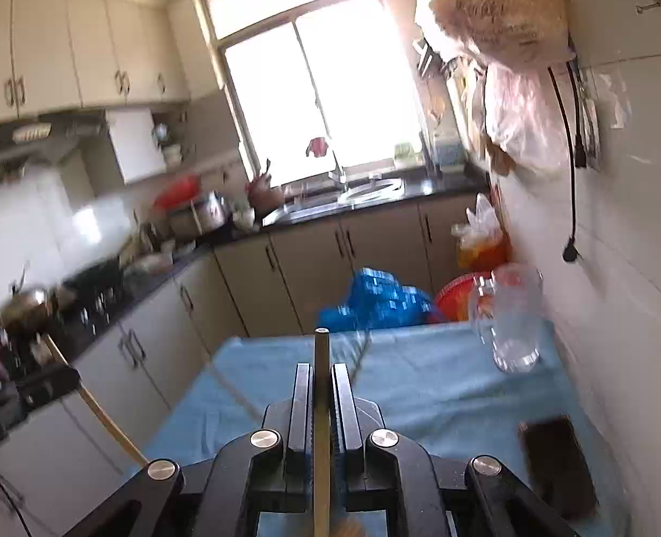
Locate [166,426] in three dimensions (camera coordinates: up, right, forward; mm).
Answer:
(-299, -311, 522)

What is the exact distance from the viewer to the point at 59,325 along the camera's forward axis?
993 mm

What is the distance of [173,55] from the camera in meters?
1.732

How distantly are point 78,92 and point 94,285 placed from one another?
3.042 feet

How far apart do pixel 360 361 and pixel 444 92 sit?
61.96 inches

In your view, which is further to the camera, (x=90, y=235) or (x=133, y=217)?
(x=133, y=217)

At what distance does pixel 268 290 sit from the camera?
1766 millimetres

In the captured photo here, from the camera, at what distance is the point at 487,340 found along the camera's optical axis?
21.41 inches

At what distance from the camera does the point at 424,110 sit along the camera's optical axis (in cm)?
164.7

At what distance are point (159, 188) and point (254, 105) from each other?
87.0 centimetres

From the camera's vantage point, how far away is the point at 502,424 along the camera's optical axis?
0.373m

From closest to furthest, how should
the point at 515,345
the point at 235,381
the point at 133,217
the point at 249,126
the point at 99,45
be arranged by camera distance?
the point at 515,345, the point at 235,381, the point at 99,45, the point at 133,217, the point at 249,126

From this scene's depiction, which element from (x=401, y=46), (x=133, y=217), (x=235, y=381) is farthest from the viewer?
(x=133, y=217)

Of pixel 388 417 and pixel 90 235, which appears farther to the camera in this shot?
pixel 90 235

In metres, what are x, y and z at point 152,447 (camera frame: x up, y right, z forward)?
(-0.320, -0.319, 0.468)

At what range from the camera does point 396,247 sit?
1.512 m

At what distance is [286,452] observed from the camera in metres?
0.073

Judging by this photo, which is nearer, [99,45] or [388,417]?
[388,417]

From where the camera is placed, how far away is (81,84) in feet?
3.430

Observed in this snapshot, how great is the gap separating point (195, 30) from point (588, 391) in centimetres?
268.9

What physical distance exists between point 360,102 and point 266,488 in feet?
6.887

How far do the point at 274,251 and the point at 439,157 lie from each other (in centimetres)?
103.4

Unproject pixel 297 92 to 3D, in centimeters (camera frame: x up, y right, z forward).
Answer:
(113.7, -19.6, 190.3)
